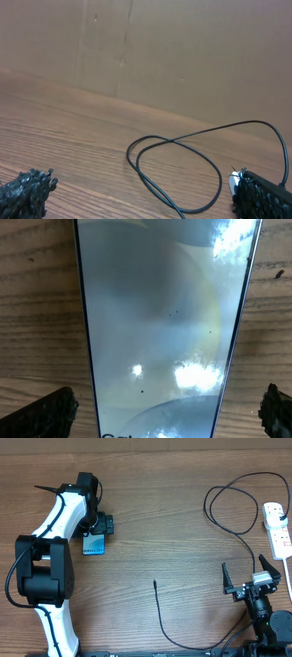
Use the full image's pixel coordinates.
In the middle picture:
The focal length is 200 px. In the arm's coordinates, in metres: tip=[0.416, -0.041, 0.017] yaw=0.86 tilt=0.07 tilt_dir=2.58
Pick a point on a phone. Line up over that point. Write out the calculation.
Phone: at (159, 328)
Where the gripper would land: (171, 379)
Gap right in the image ≈ -0.007 m
Gap up in the image ≈ 0.031 m
Image right, in the arm's axes = (cos(yaw), sin(yaw)) = (cos(0.86), sin(0.86)) = (0.652, 0.758)
Image up, in the arm's axes = (-sin(yaw), cos(yaw)) = (-0.758, 0.652)
Move = gap right × image right + gap up × image up = -0.007 × (0.652, 0.758) + 0.031 × (-0.758, 0.652) = (-0.028, 0.015) m
Target = tip + move = (0.416, -0.041) + (-0.028, 0.015) = (0.388, -0.026) m
Length of the move = √((-0.028)² + 0.015²) = 0.032 m
Already lined up (within 0.02 m)? 0.032 ≥ 0.02, so no
